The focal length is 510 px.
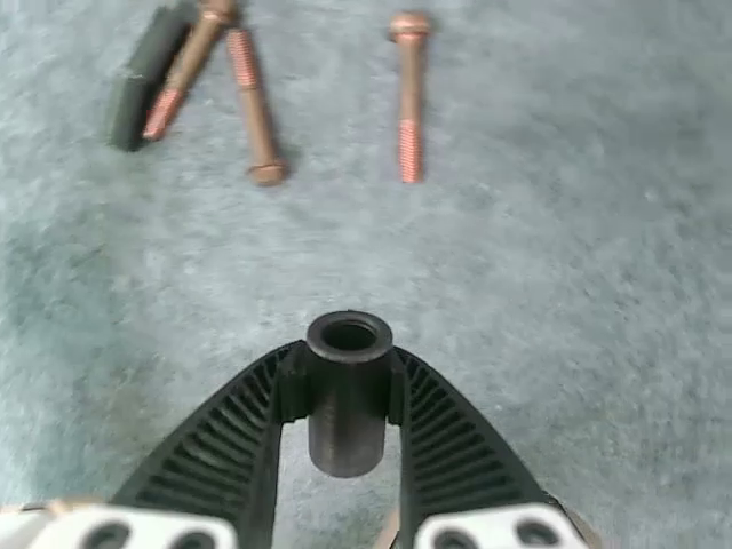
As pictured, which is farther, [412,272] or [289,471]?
[289,471]

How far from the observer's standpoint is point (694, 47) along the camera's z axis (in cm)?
22.8

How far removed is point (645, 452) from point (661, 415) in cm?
2.0

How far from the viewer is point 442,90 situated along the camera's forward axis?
24.4 centimetres

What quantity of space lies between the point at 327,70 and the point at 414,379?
0.183m

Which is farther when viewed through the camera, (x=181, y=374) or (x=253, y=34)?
(x=181, y=374)

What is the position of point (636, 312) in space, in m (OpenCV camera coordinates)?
(0.123, 0.018, 0.245)

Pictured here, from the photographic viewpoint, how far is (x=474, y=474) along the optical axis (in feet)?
0.284

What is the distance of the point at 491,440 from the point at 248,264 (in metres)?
0.196

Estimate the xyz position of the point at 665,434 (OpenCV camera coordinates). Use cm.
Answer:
(13.9, 7.7, 25.0)

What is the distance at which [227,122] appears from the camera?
0.258m

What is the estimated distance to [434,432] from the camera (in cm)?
9.9

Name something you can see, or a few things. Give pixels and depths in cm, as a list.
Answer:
- upright black sleeve (345, 395): 11.5 cm
- lone copper bolt (408, 96): 23.7 cm

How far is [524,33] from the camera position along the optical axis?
0.776ft

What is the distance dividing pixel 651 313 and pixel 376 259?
0.435ft

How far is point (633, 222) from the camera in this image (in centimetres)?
24.1

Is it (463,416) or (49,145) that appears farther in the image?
(49,145)

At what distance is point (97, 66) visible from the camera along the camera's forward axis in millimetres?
263
